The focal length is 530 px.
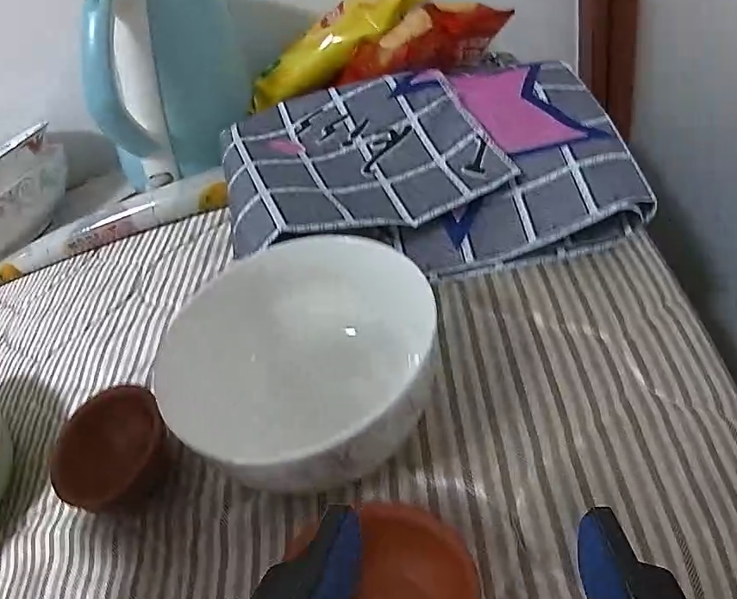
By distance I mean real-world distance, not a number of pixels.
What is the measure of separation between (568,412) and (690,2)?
38.8 cm

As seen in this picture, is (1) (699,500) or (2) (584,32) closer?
(1) (699,500)

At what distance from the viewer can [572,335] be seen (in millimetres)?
258

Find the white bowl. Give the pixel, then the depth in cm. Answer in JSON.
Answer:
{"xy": [296, 361], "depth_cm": 25.6}

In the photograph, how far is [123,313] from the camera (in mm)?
356

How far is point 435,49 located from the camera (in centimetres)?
37.6

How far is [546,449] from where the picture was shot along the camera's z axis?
0.697ft

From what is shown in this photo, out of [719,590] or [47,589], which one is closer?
[719,590]

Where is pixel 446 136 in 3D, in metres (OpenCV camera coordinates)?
(0.048, -0.110, 0.342)

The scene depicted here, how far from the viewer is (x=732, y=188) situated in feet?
1.191

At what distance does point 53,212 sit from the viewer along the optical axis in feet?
1.679

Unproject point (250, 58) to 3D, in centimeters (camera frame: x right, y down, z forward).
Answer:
(-13.8, -26.7, 53.5)

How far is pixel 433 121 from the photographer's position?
0.347 m

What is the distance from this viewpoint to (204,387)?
0.745 feet

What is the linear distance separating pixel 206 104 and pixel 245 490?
1.099 ft

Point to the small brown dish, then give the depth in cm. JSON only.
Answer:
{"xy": [404, 598], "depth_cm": 16.5}

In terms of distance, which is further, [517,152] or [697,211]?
[697,211]

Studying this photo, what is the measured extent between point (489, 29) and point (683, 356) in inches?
12.09

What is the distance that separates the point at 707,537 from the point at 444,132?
11.26 inches
